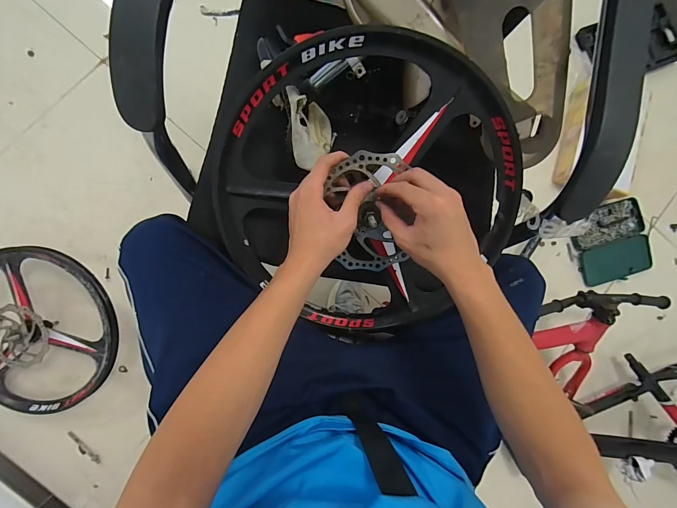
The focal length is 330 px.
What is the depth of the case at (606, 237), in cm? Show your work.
Edge pixels: (603, 204), (623, 279)
True span ≈ 25.5 cm
Span in pixels = √((623 − 603)² + (279 − 204)²) = 78 px
Depth = focal length × true span / span in pixels = 330 × 25.5 / 78 = 107.9 cm
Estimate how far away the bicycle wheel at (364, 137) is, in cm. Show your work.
Edge pixels: (211, 178), (522, 178)
True span ≈ 41.6 cm
Span in pixels = 522 − 211 = 311 px
Depth = focal length × true span / span in pixels = 330 × 41.6 / 311 = 44.1 cm
